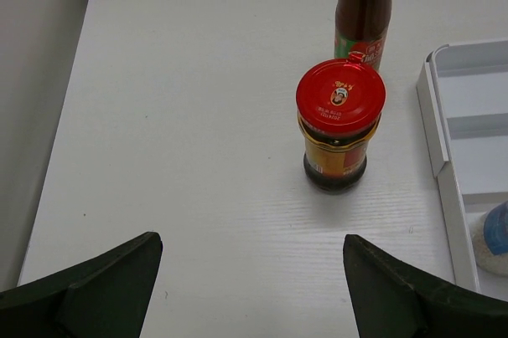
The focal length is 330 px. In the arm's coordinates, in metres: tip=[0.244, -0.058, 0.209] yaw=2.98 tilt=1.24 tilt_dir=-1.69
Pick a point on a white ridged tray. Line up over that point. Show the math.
White ridged tray: pixel (475, 87)
Going straight down, the gripper lands at: (284, 288)
Gap right in the picture ≈ 0.221 m
Gap up in the picture ≈ 0.212 m
Picture right, in the arm's axes = (cos(yaw), sin(yaw)) = (cos(2.98), sin(2.98)) = (-0.987, 0.161)
Picture up, in the arm's axes = (-sin(yaw), cos(yaw)) = (-0.161, -0.987)
Move = gap right * picture right + gap up * picture up = 0.221 * (-0.987, 0.161) + 0.212 * (-0.161, -0.987) = (-0.252, -0.174) m
New position = tip + move = (0.244, -0.058) + (-0.252, -0.174) = (-0.008, -0.232) m
Distance to move = sqrt((-0.252)^2 + (-0.174)^2) = 0.306 m
Lined up to begin with (within 0.02 m)? 0.306 >= 0.02, so no
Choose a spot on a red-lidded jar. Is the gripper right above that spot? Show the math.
Red-lidded jar: pixel (341, 92)
Going straight down, the gripper lands at: (284, 288)
Gap right in the picture ≈ 0.057 m
Gap up in the picture ≈ 0.126 m
Picture right, in the arm's axes = (cos(yaw), sin(yaw)) = (cos(2.98), sin(2.98)) = (-0.987, 0.161)
Picture up, in the arm's axes = (-sin(yaw), cos(yaw)) = (-0.161, -0.987)
Move = gap right * picture right + gap up * picture up = 0.057 * (-0.987, 0.161) + 0.126 * (-0.161, -0.987) = (-0.077, -0.115) m
New position = tip + move = (0.244, -0.058) + (-0.077, -0.115) = (0.167, -0.173) m
Distance to move = sqrt((-0.077)^2 + (-0.115)^2) = 0.138 m
Lined up (within 0.02 m)? 0.138 >= 0.02, so no
